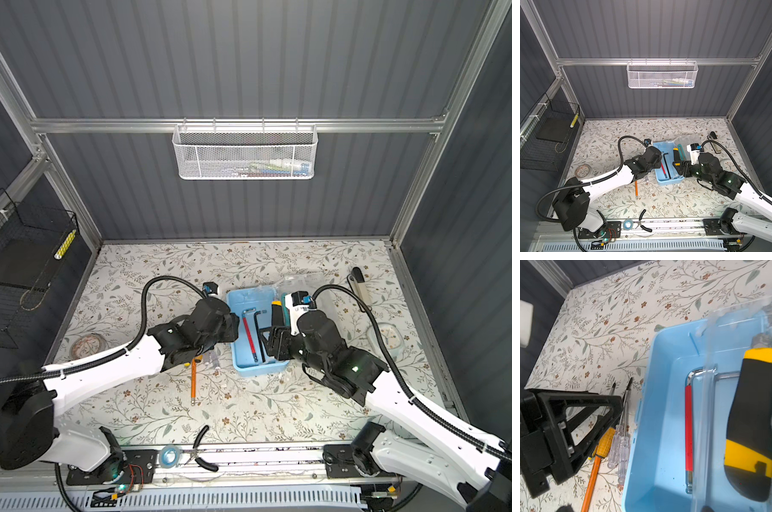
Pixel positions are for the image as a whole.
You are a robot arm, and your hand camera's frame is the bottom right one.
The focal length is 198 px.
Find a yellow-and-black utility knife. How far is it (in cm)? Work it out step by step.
Position in the image: (751, 421)
Endpoints: (747, 498), (754, 348)
Size in the image = sqrt((754 - 747)^2 + (498 - 348)^2) = 150 px
Actual size: about 14.2 cm
Depth = focal length * actual size / size in the image = 198 * 14.2 / 150 = 18.7 cm
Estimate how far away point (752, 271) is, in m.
0.355
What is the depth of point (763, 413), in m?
0.184
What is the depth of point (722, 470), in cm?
26.3
